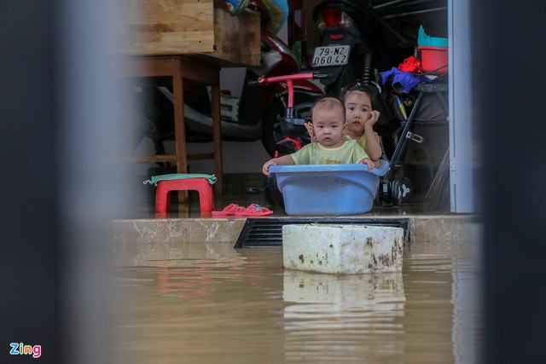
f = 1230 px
Question: Please estimate the real-world length of the white styrofoam box at (342,248), taking its longest visible dimension. A rough figure will do.
Answer: Best guess, 43 cm.

